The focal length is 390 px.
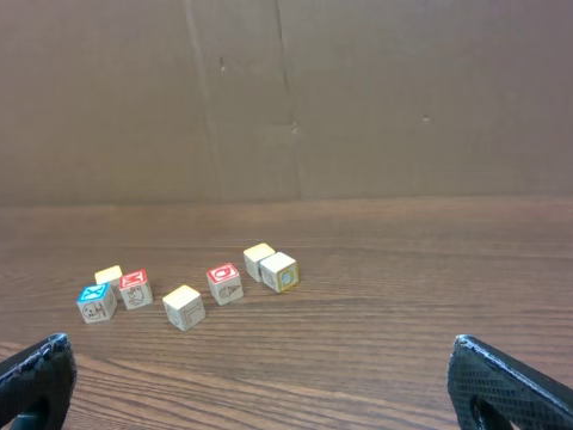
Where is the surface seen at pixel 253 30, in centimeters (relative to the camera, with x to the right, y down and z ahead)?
(-4.9, -27.0, 56.3)

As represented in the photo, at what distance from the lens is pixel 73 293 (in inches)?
19.02

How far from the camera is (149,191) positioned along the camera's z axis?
0.74 meters

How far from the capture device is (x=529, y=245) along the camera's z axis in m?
0.45

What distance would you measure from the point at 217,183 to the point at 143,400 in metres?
0.43

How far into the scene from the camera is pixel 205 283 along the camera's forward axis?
0.47 meters

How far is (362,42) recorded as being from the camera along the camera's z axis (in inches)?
21.10

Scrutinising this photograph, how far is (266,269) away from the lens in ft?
1.40

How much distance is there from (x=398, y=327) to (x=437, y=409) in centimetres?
8.6

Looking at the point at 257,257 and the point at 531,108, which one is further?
the point at 531,108

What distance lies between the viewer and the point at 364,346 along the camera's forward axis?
13.55 inches

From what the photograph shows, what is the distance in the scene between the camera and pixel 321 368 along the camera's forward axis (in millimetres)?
327

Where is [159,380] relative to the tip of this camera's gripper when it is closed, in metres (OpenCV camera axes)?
(-0.106, 0.112, 0.240)

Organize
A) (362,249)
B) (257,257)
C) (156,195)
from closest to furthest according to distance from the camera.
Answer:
1. (257,257)
2. (362,249)
3. (156,195)

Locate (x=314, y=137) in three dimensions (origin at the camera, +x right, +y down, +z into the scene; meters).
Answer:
(0.043, -0.120, 0.610)

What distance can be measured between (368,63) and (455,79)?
0.380 ft

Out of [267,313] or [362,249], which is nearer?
[267,313]

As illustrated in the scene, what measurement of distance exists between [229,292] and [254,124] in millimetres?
308

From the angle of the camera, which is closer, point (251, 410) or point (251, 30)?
point (251, 410)

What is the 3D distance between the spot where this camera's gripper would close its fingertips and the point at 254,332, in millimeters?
294

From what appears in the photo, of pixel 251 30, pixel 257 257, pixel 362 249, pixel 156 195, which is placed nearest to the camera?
pixel 257 257

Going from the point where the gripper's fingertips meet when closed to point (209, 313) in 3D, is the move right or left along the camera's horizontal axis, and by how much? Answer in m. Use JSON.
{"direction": "left", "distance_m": 0.076}

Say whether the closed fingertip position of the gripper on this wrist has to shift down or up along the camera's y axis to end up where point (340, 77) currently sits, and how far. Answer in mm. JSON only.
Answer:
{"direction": "up", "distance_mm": 233}

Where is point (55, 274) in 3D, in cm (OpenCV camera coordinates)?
(-33.2, 8.5, 53.2)

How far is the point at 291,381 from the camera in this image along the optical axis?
1.048 ft

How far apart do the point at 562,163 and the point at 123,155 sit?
0.71m

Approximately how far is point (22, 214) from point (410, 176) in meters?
0.78
